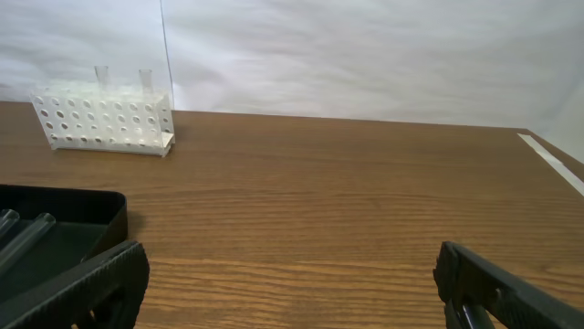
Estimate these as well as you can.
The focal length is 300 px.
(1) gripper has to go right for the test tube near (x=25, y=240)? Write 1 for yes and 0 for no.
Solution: 0
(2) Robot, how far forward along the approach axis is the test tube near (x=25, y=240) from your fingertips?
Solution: It's 124 mm.
